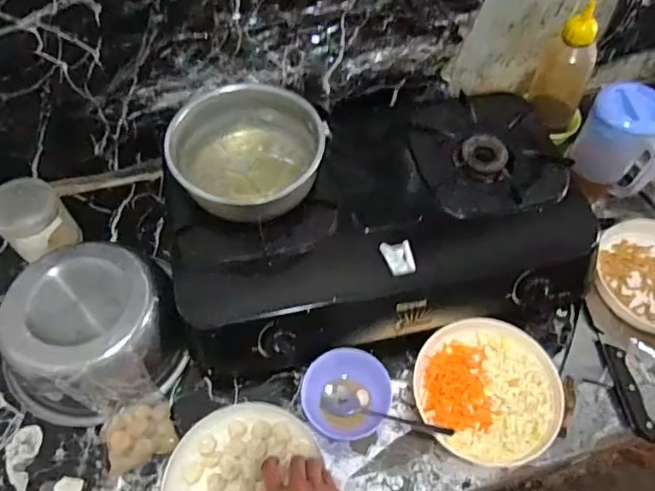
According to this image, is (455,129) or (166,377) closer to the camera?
(166,377)

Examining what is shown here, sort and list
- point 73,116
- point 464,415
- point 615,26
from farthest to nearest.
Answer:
point 615,26, point 73,116, point 464,415

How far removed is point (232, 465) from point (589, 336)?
1.722 ft

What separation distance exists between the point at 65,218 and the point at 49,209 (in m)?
0.037

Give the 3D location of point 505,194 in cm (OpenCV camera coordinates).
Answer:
(24.8, -7.0, 70.5)

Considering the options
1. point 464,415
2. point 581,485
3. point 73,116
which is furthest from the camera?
point 581,485

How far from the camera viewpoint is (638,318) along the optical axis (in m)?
0.728

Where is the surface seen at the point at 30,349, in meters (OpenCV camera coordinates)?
(-0.351, 0.125, 0.617)

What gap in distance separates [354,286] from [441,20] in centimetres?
41.4

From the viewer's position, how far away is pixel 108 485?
624mm

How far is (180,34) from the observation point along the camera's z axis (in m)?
0.677

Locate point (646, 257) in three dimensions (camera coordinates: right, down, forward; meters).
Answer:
(0.512, 0.020, 0.795)

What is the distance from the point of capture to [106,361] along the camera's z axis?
1.984 ft

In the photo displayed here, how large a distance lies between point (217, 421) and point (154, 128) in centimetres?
43.9

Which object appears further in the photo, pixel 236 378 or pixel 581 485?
pixel 581 485

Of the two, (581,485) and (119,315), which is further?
(581,485)

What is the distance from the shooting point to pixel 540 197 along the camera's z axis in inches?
28.15

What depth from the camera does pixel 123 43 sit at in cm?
67.4

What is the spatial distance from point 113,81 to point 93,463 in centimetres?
49.5

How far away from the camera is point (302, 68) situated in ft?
2.490

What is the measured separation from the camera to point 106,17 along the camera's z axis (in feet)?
2.118

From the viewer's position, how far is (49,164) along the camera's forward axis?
0.798 meters

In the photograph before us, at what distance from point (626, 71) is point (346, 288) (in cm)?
71.6
